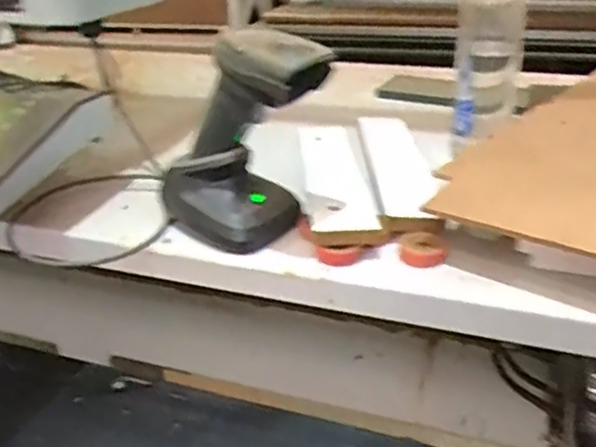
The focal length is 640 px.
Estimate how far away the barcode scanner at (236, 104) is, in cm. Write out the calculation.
Endpoints: (292, 33), (211, 246)
Real span ≈ 18.1 cm
Span in pixels = √((292 - 211)² + (246 - 33)²) = 228 px
Distance from the camera = focal length · real span / span in pixels = 640 · 18.1 / 228 = 50.8 cm
